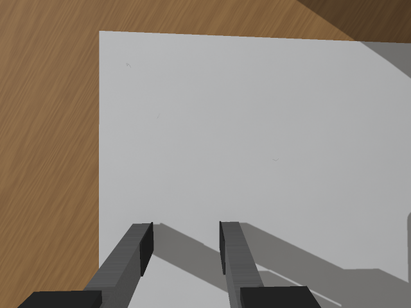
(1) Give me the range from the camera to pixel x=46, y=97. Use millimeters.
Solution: Approx. 140 mm.
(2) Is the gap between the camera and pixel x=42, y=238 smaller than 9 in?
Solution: Yes.
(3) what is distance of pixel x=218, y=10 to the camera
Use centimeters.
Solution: Approx. 14 cm.
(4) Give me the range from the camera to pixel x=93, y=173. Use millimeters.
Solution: Approx. 144 mm.
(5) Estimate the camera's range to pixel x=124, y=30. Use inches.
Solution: Approx. 5 in.
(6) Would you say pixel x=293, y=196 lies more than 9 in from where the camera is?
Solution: No.
